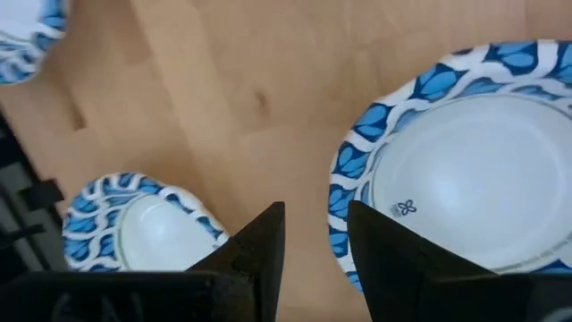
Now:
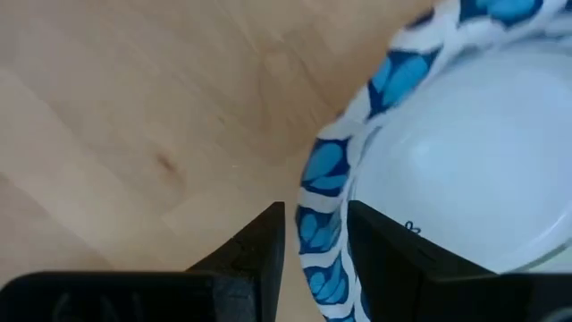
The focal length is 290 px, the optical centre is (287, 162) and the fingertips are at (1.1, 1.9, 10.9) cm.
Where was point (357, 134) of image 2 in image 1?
[400, 106]
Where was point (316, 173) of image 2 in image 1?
[364, 122]
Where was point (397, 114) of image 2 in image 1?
[424, 113]
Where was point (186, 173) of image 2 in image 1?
[272, 111]
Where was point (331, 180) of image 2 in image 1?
[372, 129]
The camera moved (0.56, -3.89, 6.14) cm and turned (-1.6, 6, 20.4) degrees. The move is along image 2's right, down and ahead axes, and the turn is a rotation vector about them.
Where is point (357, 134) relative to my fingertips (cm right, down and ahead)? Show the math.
In image 1: (400, 106)
Lens distortion: small
Corrected for the turn = (400, 106) rotated by (1.6, -6, -20.4) degrees = (341, 70)
Disparity in y = 70 − 134 = -64 px
Pixels from centre = 70 − 162 = -92 px
Depth = (focal length × move down − pixels from centre × move ahead) / disparity = (290 × (-3.89) − (-92) × 6.14) / (-64) = (-1128.1 − (-564.88)) / (-64) = -563.22 / (-64) = 8.8 cm
Right of the camera = (x − centre x) × depth / focal length = (357 − 287) × 8.8 / 290 = 2.1 cm
Down from the camera = (y − centre y) × depth / focal length = (134 − 162) × 8.8 / 290 = -0.8 cm
From the fingertips = (right, down, depth) − fingertips = (2.1, -0.8, 8.8) − (1.1, 1.9, 10.9) = (1.0, -2.7, -2.1) cm
Between the fingers? no
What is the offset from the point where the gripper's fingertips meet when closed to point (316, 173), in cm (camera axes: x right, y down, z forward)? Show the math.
In image 1: (364, 122)
Lens distortion: small
Corrected for the turn = (364, 122) rotated by (1.6, -6, -20.4) degrees = (313, 96)
Disparity in y = 96 − 173 = -77 px
Pixels from centre = 96 − 162 = -66 px
Depth = (focal length × move down − pixels from centre × move ahead) / disparity = (290 × (-3.89) − (-66) × 6.14) / (-77) = (-1128.1 − (-405.24)) / (-77) = -722.86 / (-77) = 9.4 cm
Right of the camera = (x − centre x) × depth / focal length = (316 − 287) × 9.4 / 290 = 0.9 cm
Down from the camera = (y − centre y) × depth / focal length = (173 − 162) × 9.4 / 290 = 0.4 cm
From the fingertips = (right, down, depth) − fingertips = (0.9, 0.4, 9.4) − (1.1, 1.9, 10.9) = (-0.2, -1.5, -1.5) cm
Between the fingers? no
